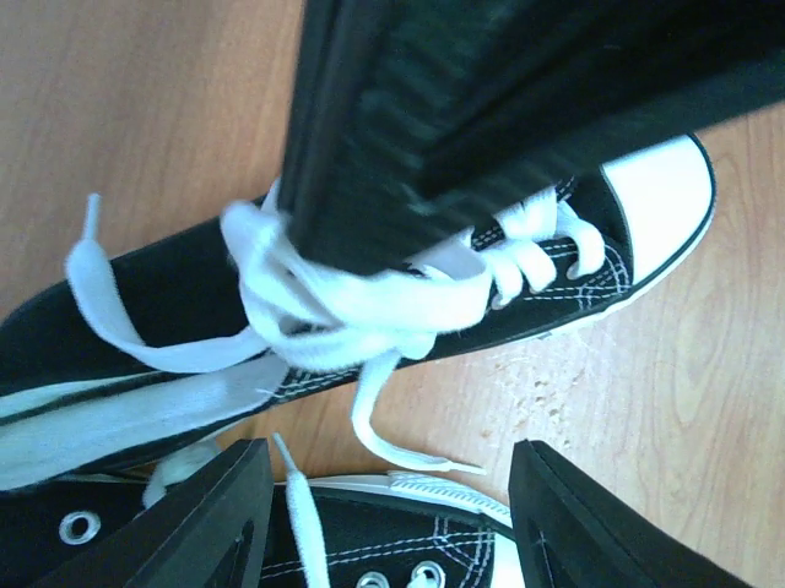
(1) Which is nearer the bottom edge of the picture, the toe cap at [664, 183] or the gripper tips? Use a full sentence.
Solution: The gripper tips are closer to the bottom edge than the toe cap at [664, 183].
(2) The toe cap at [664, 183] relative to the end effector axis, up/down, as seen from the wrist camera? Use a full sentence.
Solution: The up/down move of the end effector in its own frame that lines it up with the toe cap at [664, 183] is 0.037 m up.
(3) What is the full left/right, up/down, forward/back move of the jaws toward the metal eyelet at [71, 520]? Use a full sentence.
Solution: To land the fingertips on the metal eyelet at [71, 520], translate the gripper 0.086 m left, 0.038 m down and 0.019 m forward.
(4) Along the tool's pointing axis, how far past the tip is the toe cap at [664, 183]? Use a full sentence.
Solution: To be level with the toe cap at [664, 183], the gripper must still advance 0.101 m.
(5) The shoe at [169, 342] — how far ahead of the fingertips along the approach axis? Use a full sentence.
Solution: Depth-wise, along the approach, the shoe at [169, 342] lies in front of the fingers by 0.044 m.
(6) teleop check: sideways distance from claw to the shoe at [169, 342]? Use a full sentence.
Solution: The side-to-side move that centers the gripper on the shoe at [169, 342] is 0.062 m left.
